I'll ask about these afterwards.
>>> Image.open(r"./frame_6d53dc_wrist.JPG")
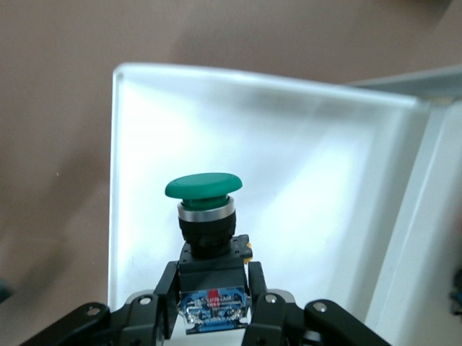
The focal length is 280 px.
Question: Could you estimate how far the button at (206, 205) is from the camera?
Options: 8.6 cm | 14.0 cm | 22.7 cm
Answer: 14.0 cm

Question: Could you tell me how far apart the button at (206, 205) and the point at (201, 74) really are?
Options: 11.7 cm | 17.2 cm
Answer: 11.7 cm

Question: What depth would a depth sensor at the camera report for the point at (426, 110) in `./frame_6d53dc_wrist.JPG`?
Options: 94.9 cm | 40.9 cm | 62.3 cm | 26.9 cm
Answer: 26.9 cm

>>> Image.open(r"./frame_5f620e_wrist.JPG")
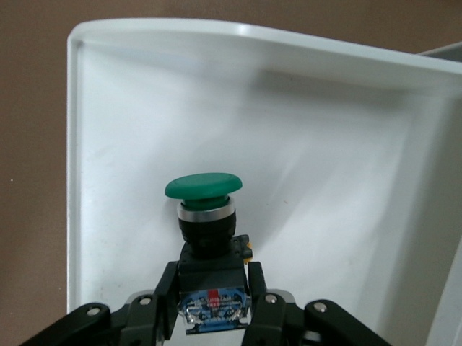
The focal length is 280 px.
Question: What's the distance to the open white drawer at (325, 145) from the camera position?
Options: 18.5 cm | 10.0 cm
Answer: 18.5 cm

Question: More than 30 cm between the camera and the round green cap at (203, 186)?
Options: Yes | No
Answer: No

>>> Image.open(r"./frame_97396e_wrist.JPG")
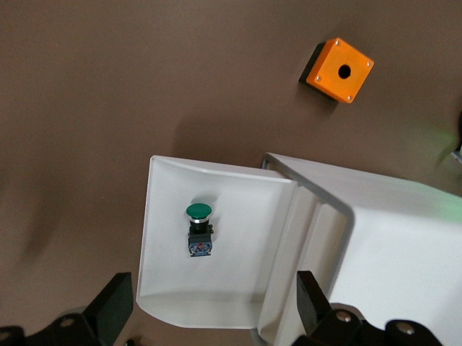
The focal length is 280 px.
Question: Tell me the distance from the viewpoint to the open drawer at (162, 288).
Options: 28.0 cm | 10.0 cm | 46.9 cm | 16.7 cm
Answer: 46.9 cm

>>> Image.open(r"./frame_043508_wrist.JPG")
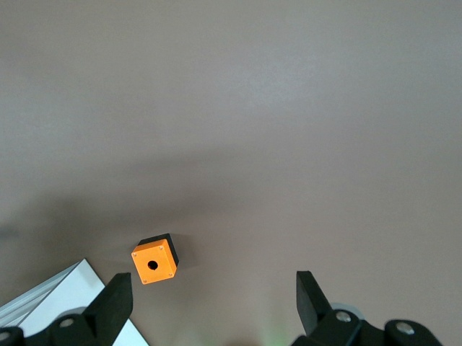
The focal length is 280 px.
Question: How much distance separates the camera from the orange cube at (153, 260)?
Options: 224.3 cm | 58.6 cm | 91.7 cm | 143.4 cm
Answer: 58.6 cm

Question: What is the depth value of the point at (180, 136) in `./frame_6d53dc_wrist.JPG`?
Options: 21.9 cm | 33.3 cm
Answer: 21.9 cm

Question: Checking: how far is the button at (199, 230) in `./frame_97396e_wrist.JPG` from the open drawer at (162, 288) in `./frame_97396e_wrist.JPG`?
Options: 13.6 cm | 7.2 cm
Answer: 13.6 cm

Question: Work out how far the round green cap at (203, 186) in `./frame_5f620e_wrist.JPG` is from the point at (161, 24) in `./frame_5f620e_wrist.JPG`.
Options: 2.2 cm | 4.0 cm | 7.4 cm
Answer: 7.4 cm

